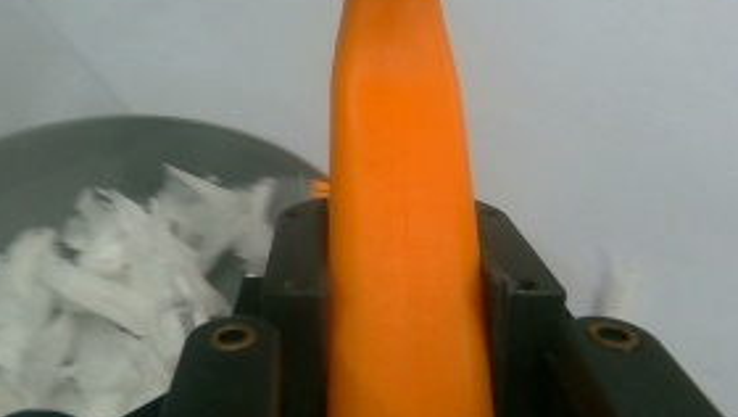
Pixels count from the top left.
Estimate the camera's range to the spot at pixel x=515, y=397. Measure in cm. about 8.0 cm
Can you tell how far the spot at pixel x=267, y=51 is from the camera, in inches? about 11.3 in
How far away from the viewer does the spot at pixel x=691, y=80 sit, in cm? about 27.8 cm
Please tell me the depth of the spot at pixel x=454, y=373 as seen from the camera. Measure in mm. about 78 mm
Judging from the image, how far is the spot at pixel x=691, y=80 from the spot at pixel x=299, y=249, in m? about 0.258 m
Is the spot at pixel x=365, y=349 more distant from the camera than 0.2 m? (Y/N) N
